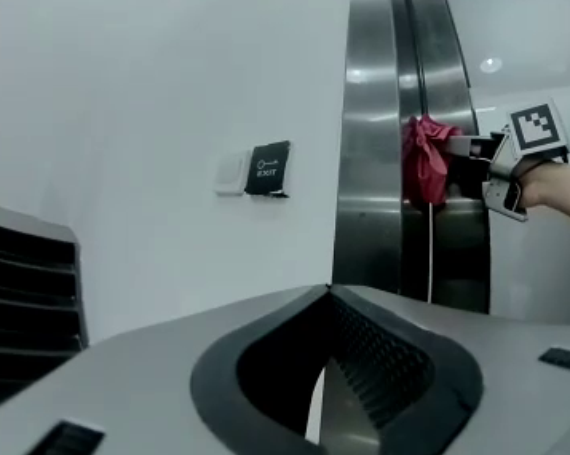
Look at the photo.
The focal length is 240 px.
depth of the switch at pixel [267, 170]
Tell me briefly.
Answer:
389 millimeters.
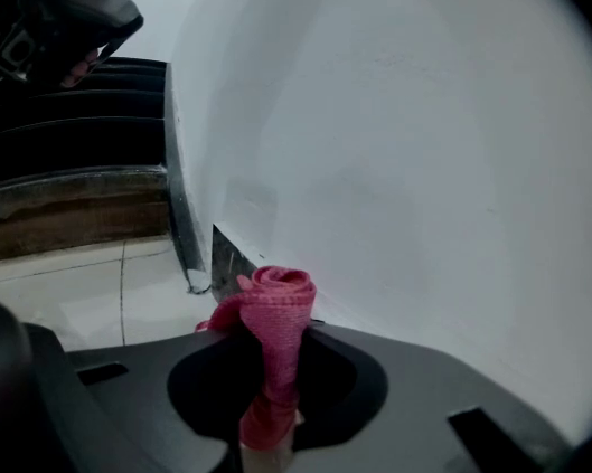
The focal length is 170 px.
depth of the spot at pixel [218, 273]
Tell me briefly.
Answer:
211 millimeters.
